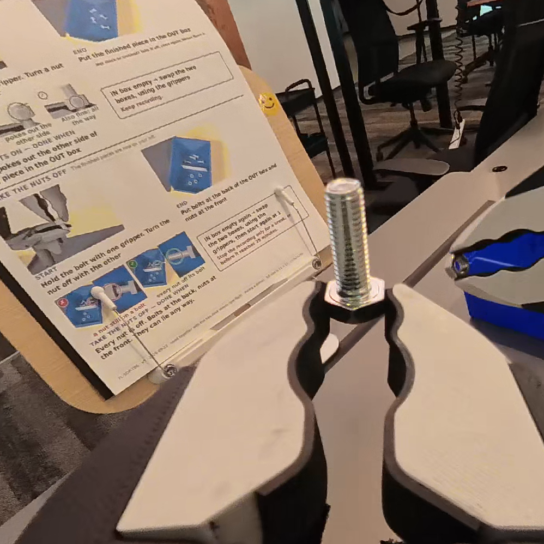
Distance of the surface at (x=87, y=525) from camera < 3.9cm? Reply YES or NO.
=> NO
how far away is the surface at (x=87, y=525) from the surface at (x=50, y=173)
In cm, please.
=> Approx. 39.5cm
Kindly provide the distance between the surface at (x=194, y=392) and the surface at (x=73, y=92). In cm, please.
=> Approx. 41.3cm
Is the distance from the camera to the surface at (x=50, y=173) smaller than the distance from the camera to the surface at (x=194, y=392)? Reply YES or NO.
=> NO
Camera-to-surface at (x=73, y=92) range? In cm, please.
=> Approx. 43.6cm
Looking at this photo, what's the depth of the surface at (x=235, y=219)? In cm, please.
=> Approx. 47.9cm
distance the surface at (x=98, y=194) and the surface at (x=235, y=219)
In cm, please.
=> Approx. 12.2cm
